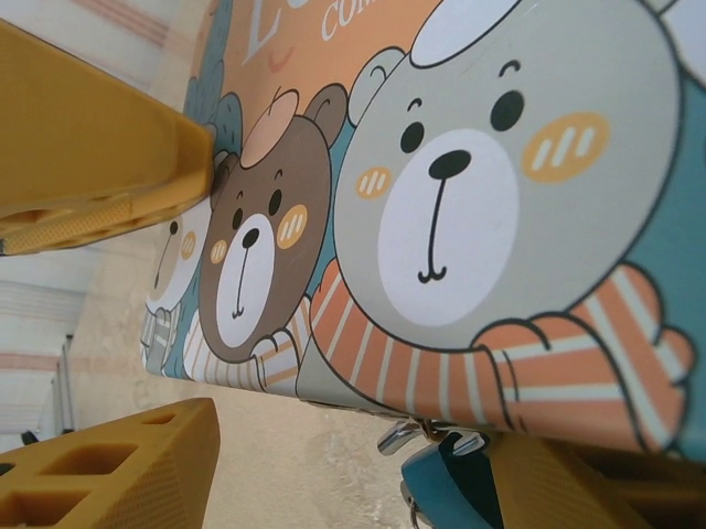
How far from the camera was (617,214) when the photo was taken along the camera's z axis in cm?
3.5

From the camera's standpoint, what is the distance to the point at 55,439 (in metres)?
0.073

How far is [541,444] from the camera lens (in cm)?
7.1

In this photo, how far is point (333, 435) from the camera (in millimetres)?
163

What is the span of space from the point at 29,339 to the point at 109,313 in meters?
0.278

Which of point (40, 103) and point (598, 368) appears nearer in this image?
point (598, 368)

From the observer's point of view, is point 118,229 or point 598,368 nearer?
point 598,368

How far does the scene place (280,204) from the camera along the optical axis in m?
0.080

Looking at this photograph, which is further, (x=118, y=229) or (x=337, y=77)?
(x=118, y=229)

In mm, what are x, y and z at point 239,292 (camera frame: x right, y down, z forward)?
(-21, 6, 84)

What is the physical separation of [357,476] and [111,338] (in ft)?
1.263

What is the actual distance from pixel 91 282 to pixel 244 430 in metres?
0.505

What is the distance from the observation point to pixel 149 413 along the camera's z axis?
84 mm

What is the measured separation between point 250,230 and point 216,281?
0.015 meters

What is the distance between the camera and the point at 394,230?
0.181ft

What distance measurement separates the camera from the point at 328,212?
68 millimetres

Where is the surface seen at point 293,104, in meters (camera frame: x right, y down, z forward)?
(-0.011, -0.031, 0.085)
